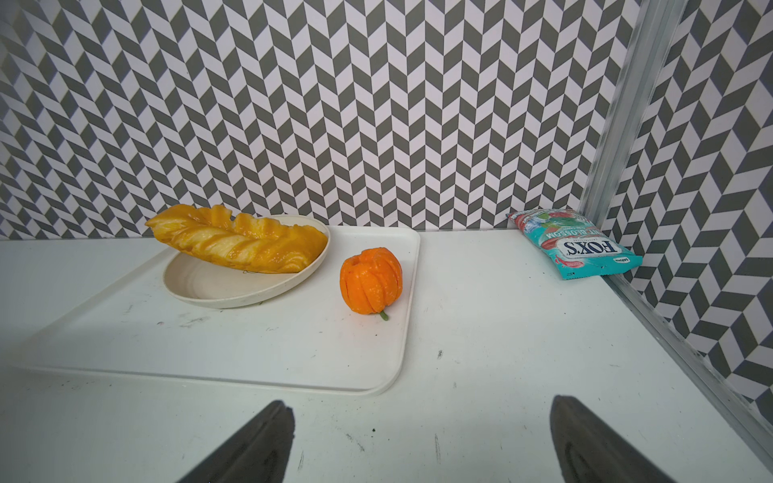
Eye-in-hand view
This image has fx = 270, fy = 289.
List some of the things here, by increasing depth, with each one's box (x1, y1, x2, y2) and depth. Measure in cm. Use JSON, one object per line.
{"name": "orange pumpkin", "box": [340, 248, 403, 320], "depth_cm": 26.8}
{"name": "white tray", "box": [12, 227, 420, 394], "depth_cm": 27.6}
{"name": "beige plate", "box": [163, 215, 331, 308], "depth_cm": 34.3}
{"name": "yellow bread loaf", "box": [145, 204, 328, 274], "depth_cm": 34.8}
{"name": "teal candy bag", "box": [508, 209, 642, 279], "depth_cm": 36.6}

